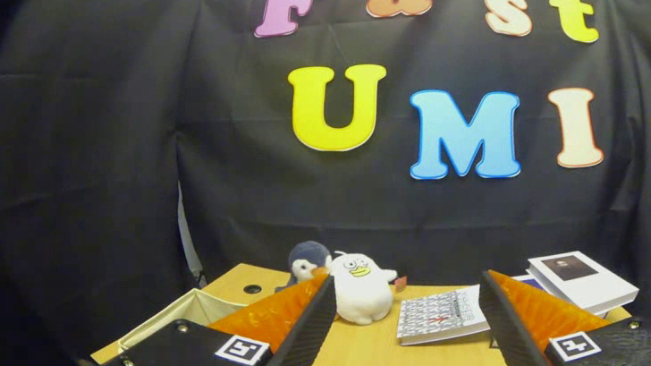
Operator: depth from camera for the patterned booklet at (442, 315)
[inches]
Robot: Estimated at 20.7 in.
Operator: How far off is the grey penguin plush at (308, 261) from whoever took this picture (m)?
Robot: The camera is 0.619 m from the grey penguin plush at (308, 261).
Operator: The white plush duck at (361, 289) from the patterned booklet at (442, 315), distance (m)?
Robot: ~0.186 m
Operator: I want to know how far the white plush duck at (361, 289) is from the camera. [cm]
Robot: Close to 60.8 cm.
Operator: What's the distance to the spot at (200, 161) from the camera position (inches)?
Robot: Depth: 41.8 in.
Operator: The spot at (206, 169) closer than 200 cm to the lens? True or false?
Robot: True.
